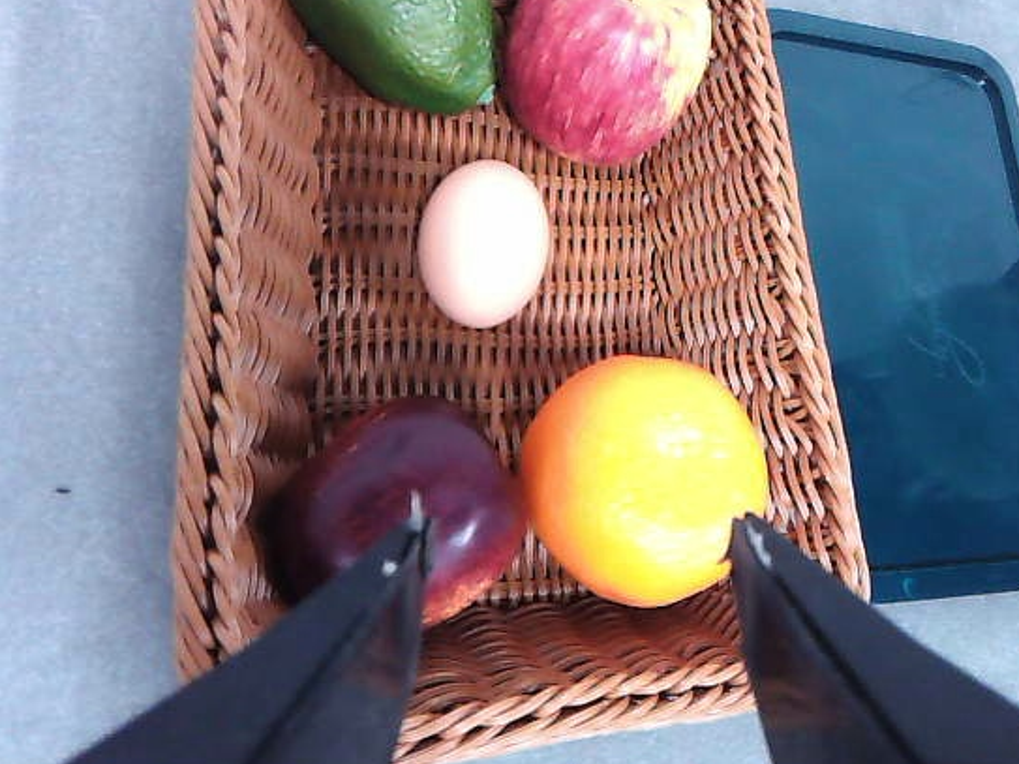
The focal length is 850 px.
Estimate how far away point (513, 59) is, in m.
0.299
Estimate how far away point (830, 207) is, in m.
0.389
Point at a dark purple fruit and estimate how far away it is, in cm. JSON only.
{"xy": [413, 445], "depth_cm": 22.4}
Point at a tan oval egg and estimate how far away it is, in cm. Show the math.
Position in the image: (485, 224)
Edge pixels: (484, 160), (484, 327)
Size in the image = 327 - 160 = 167 px
True size: about 5.6 cm
Depth = focal length * true size / size in the image = 850 * 5.6 / 167 = 28.5 cm
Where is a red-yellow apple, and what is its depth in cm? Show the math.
Position in the image: (610, 32)
Edge pixels: (516, 8), (690, 95)
Size in the image = sqrt((690 - 516)^2 + (95 - 8)^2) = 195 px
True size: about 6.7 cm
Depth = focal length * true size / size in the image = 850 * 6.7 / 195 = 29.2 cm
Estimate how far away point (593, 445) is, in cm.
24.6
